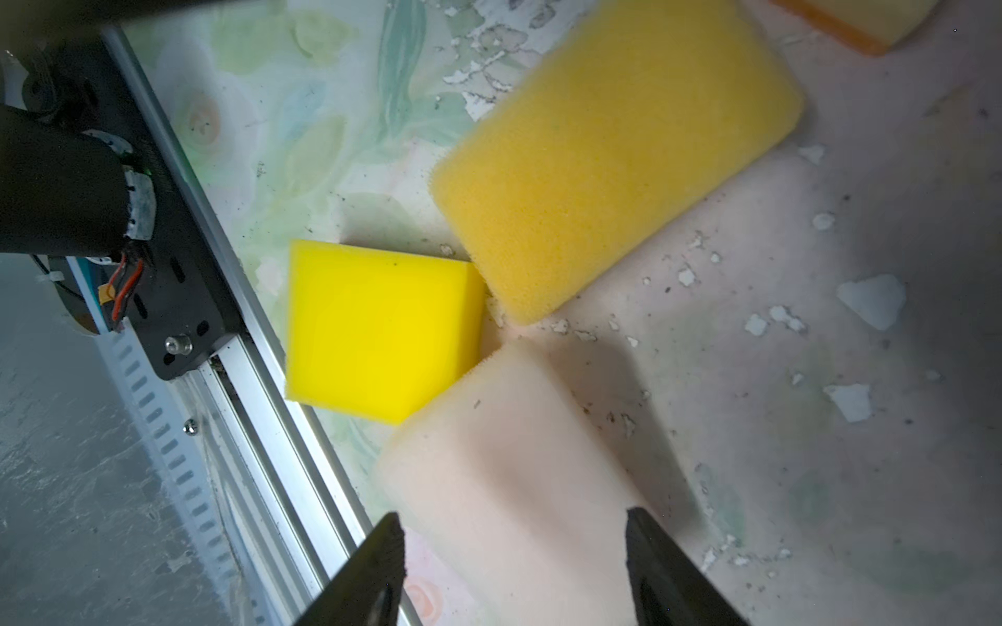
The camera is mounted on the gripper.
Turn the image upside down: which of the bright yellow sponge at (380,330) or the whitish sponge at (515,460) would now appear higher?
the whitish sponge

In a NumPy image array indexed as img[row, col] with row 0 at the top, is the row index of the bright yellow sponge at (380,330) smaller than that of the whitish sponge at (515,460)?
yes

